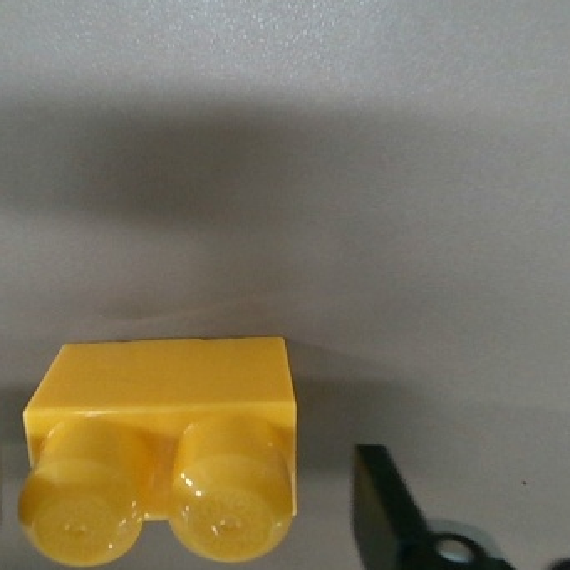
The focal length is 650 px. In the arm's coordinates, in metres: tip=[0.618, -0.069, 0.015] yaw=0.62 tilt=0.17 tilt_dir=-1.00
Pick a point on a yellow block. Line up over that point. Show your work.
Yellow block: pixel (173, 431)
Going straight down, the gripper lands at: (177, 462)
Offset right in the picture ≈ 0.001 m
Offset up in the picture ≈ 0.019 m
Picture right, in the arm's axes = (cos(yaw), sin(yaw)) = (cos(0.62), sin(0.62)) = (0.814, 0.581)
Picture up, in the arm's axes = (-sin(yaw), cos(yaw)) = (-0.581, 0.814)
Move = offset right * picture right + offset up * picture up = 0.001 * (0.814, 0.581) + 0.019 * (-0.581, 0.814) = (-0.010, 0.016) m
New position = tip + move = (0.618, -0.069) + (-0.010, 0.016) = (0.608, -0.053) m
Length of the move = sqrt((-0.010)^2 + 0.016^2) = 0.019 m
Already lined up (within 0.02 m)? 0.019 < 0.02, so yes
